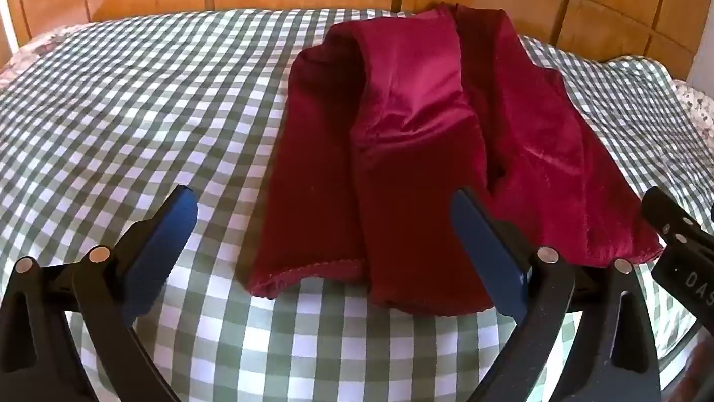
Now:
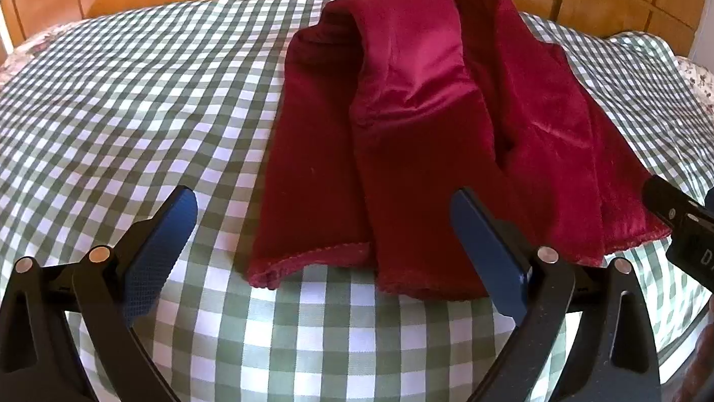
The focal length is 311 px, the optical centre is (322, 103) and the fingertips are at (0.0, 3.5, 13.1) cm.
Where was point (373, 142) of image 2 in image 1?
[371, 163]
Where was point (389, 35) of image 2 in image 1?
[391, 61]
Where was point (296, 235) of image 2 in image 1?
[294, 249]
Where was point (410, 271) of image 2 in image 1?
[401, 286]
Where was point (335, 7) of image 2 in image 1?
[339, 30]
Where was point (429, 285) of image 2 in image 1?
[418, 301]
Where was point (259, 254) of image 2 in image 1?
[260, 266]
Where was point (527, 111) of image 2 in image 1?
[521, 138]
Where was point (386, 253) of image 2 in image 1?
[379, 269]
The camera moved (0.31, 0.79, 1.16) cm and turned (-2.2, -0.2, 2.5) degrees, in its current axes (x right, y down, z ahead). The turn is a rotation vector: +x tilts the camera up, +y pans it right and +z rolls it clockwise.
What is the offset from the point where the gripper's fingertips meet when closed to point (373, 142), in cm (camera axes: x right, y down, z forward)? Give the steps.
Match in image 1: (371, 163)
Lens distortion: small
Corrected for the turn = (371, 163) rotated by (2.2, 0.2, -2.5) degrees = (374, 149)
Shift in y = 149 - 142 = 7 px, too small to triangulate
Estimated depth ≈ 24.1 cm
Right of the camera = (x - centre x) × depth / focal length = (373 - 322) × 24.1 / 311 = 4.0 cm
Down from the camera = (y - centre y) × depth / focal length = (142 - 103) × 24.1 / 311 = 3.0 cm
From the fingertips = (right, down, depth) - fingertips = (4.0, 3.0, 24.1) - (0.0, 3.5, 13.1) = (4.0, -0.5, 11.0) cm
Would the fingertips close on that exact spot? no
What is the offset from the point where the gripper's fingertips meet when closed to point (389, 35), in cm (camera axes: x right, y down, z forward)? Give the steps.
Match in image 1: (391, 61)
Lens distortion: too large to triangulate
Estimated depth ≈ 24.8 cm
Right of the camera ≈ 5.6 cm
Down from the camera ≈ -5.6 cm
From the fingertips = (right, down, depth) - fingertips = (5.6, -5.6, 24.8) - (0.0, 3.5, 13.1) = (5.6, -9.1, 11.7) cm
Would the fingertips close on that exact spot? no
